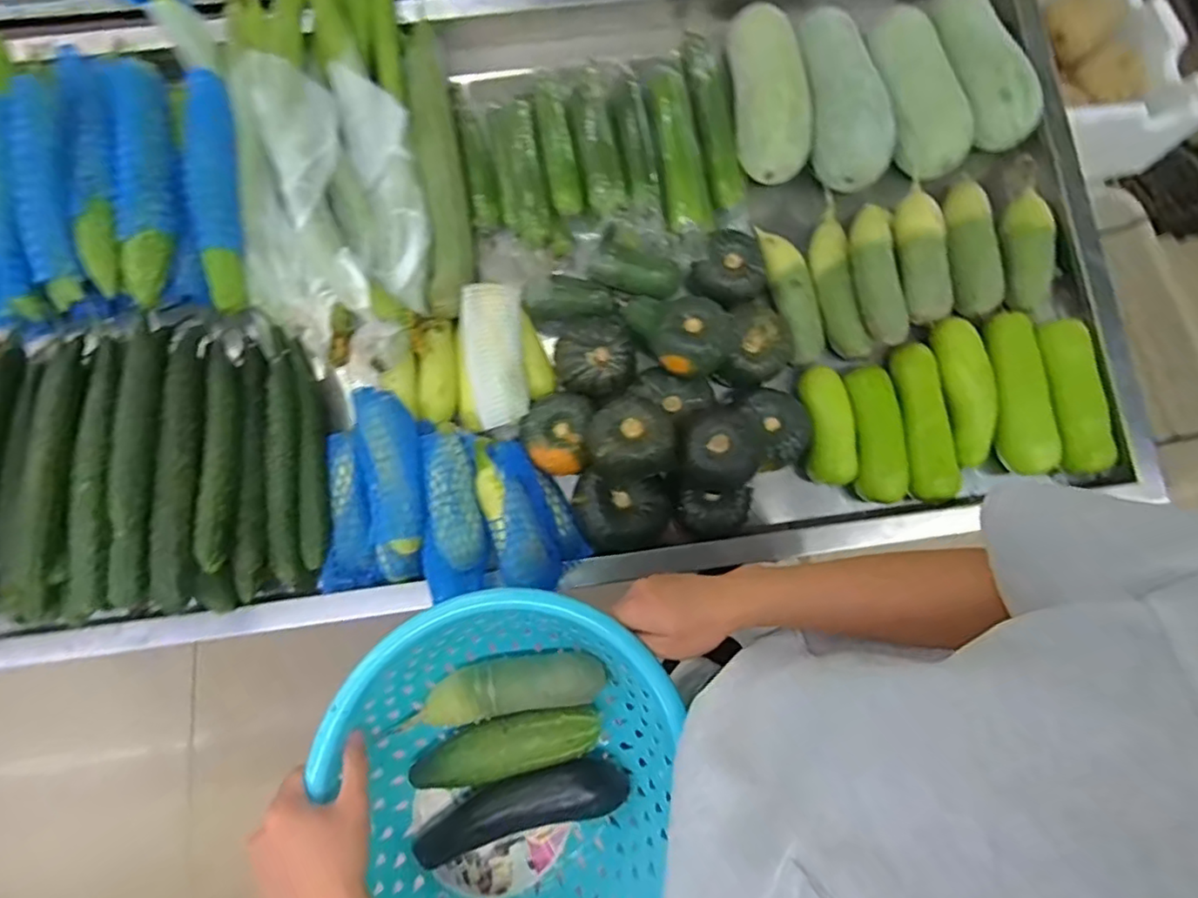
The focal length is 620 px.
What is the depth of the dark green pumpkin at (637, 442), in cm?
76.2
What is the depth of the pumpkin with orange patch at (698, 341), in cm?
78.7
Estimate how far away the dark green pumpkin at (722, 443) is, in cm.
76.7
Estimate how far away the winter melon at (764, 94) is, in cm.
86.3
